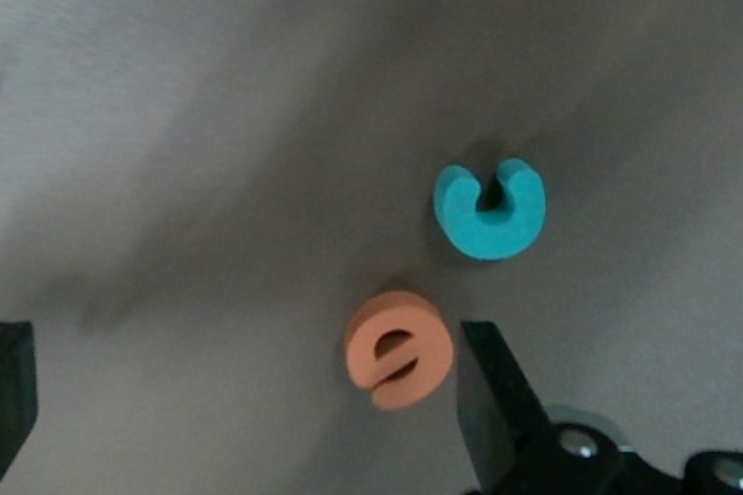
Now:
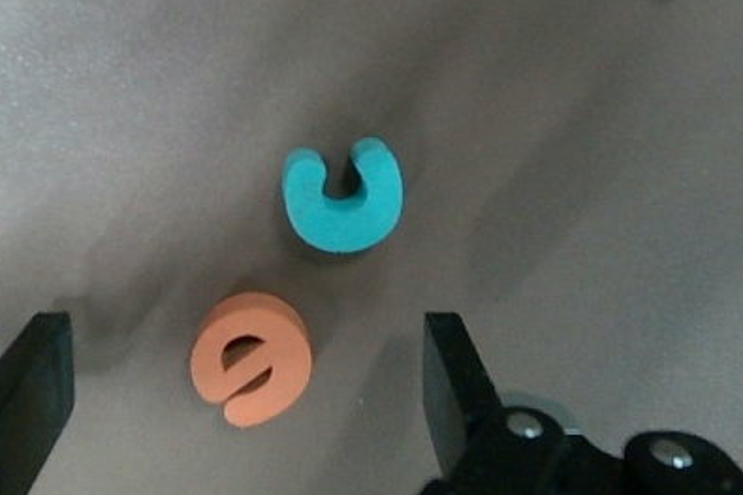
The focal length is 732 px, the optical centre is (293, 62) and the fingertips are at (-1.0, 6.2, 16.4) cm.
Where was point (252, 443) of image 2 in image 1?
[398, 426]
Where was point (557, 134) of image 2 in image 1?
[680, 163]
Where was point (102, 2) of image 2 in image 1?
[288, 27]
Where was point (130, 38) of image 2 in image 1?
[311, 60]
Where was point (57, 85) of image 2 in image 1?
[240, 99]
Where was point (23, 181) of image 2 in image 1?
[200, 182]
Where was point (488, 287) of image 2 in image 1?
[609, 296]
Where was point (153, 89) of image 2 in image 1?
[327, 105]
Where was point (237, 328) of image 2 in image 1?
[390, 323]
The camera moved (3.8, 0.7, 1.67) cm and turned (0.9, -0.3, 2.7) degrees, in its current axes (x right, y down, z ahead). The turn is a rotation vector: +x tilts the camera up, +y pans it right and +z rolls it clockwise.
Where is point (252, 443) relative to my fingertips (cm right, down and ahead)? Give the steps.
Match in image 1: (398, 426)
Lens distortion: small
With the camera's turn undone = (398, 426) rotated by (-0.9, 0.3, -2.7) degrees = (420, 435)
Disparity in x = 420 - 252 = 168 px
Pixels from centre = 420 - 293 = 127 px
Depth = (focal length * move right - pixels from centre * move ahead) / disparity = (732 * 3.8 - 127 * 1.67) / 168 = (2781.6 - 212.09) / 168 = 2569.51 / 168 = 15.3 cm
Right of the camera = (x - centre x) * depth / focal length = (252 - 293) * 15.3 / 732 = -0.9 cm
Down from the camera = (y - centre y) * depth / focal length = (443 - 62) * 15.3 / 732 = 8.0 cm
Offset = (right, down, depth) - fingertips = (-0.9, 8.0, 15.3) - (-1.0, 6.2, 16.4) = (0.1, 1.8, -1.1) cm
Between the fingers? maybe
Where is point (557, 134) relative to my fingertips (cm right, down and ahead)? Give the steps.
Match in image 1: (680, 163)
Lens distortion: small
With the camera's turn undone = (680, 163) rotated by (-0.9, 0.3, -2.7) degrees = (690, 156)
Disparity in x = 690 - 557 = 133 px
Pixels from centre = 690 - 293 = 397 px
Depth = (focal length * move right - pixels from centre * move ahead) / disparity = (732 * 3.8 - 397 * 1.67) / 133 = (2781.6 - 662.99) / 133 = 2118.61 / 133 = 15.9 cm
Right of the camera = (x - centre x) * depth / focal length = (557 - 293) * 15.9 / 732 = 5.7 cm
Down from the camera = (y - centre y) * depth / focal length = (134 - 62) * 15.9 / 732 = 1.6 cm
Offset = (right, down, depth) - fingertips = (5.7, 1.6, 15.9) - (-1.0, 6.2, 16.4) = (6.7, -4.6, -0.5) cm
Between the fingers? no
